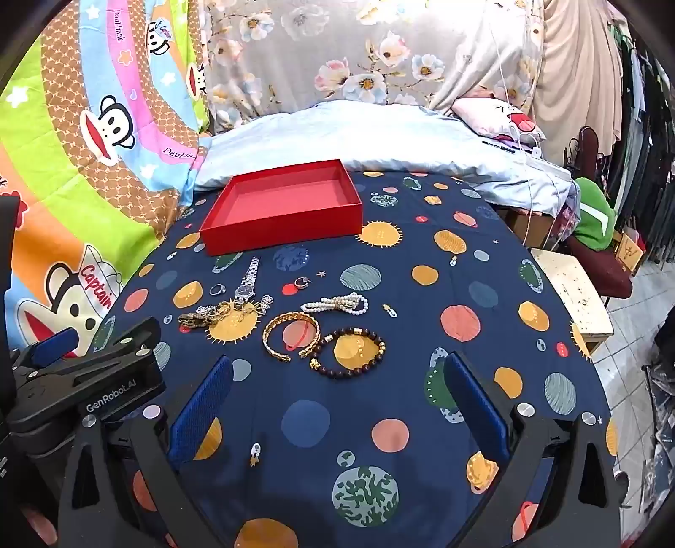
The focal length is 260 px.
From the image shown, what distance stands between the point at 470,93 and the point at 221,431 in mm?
1530

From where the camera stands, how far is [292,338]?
0.855 feet

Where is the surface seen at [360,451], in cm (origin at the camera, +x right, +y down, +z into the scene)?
(1.7, 13.2, 17.5)

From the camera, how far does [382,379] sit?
221 millimetres

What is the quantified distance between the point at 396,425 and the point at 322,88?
1384 millimetres

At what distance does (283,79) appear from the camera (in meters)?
0.972

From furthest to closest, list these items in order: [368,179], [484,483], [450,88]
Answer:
[450,88]
[368,179]
[484,483]

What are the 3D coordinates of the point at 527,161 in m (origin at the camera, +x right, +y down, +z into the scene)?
(0.615, -0.397, 0.616)

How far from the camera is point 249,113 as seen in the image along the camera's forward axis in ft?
3.606

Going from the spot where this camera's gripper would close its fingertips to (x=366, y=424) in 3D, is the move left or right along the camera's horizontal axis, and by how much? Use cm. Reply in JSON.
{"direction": "right", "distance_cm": 2.2}

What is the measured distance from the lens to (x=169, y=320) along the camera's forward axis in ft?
0.924

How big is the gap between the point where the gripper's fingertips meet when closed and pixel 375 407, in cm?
10.4

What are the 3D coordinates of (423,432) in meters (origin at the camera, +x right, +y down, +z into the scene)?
(0.069, 0.122, 0.181)

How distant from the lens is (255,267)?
1.114 ft

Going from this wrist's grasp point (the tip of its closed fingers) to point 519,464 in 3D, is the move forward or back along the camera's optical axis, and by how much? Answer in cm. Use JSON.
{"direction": "back", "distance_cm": 8.7}

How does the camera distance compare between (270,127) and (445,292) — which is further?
(270,127)

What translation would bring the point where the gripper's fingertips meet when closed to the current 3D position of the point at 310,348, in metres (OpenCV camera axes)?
(-0.028, 0.026, 0.118)

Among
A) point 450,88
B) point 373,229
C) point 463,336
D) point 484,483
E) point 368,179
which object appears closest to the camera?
point 484,483

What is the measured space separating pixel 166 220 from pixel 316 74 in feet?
3.401

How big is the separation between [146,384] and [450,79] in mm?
1492

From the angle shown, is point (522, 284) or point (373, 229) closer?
point (522, 284)

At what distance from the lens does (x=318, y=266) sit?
0.340 meters

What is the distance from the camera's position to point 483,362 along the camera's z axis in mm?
220

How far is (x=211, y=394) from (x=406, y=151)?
2.291 ft

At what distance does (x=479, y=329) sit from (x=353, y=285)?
0.155 metres

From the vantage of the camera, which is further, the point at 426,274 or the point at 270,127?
the point at 270,127

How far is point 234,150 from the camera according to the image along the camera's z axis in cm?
71.2
